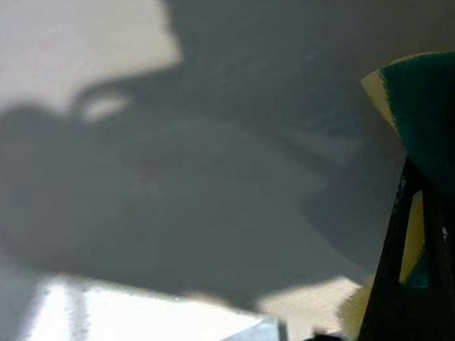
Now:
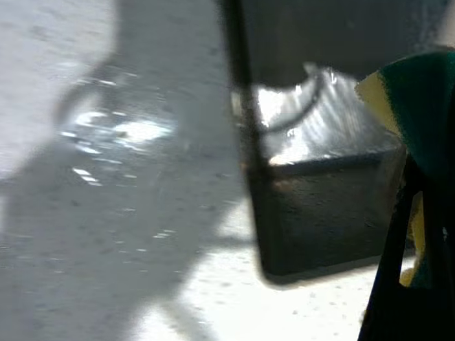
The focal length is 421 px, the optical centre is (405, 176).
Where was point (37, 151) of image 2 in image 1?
out of view
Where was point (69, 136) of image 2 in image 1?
out of view
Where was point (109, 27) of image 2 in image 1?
out of view
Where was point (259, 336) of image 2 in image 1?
[58, 317]
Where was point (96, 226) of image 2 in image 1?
out of view
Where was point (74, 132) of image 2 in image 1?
out of view
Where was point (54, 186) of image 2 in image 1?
out of view
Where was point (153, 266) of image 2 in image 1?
out of view
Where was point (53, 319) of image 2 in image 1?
out of view
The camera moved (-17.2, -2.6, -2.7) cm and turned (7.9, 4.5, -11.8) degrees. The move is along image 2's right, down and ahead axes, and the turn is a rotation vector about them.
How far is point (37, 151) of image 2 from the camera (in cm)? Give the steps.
Same point in image 1: out of view, so can't triangulate
Depth ≈ 20.5 cm
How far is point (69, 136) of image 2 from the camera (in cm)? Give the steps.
Same point in image 1: out of view, so can't triangulate
Depth ≈ 20.8 cm
